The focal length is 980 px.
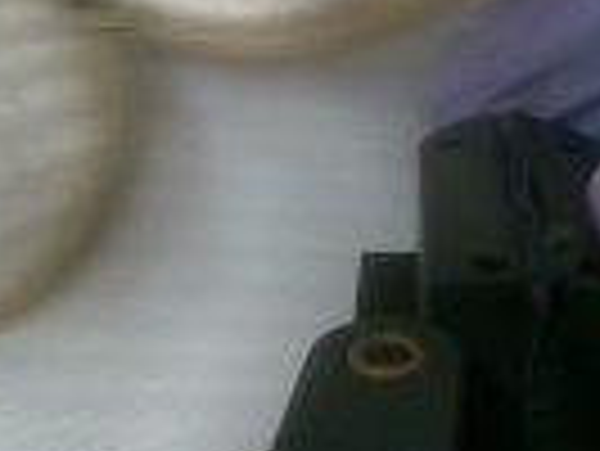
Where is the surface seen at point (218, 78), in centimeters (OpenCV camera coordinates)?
(-0.9, -1.7, 11.5)

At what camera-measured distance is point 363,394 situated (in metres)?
0.069

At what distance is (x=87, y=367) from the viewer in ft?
0.358

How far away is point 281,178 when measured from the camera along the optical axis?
4.53 inches

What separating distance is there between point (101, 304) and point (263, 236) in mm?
19

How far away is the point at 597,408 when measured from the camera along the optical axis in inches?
3.03

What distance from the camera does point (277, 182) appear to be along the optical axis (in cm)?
11.5

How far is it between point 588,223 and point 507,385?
0.015 meters

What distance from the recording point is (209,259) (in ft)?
0.370

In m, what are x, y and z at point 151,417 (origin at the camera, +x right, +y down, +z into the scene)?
(-0.016, 0.020, 0.109)

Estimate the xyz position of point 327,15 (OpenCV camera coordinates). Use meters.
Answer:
(0.003, -0.023, 0.108)

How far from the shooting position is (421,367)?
0.233 feet

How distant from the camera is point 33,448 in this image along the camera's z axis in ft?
0.352

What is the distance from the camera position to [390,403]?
68 millimetres

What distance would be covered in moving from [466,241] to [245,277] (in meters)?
0.037
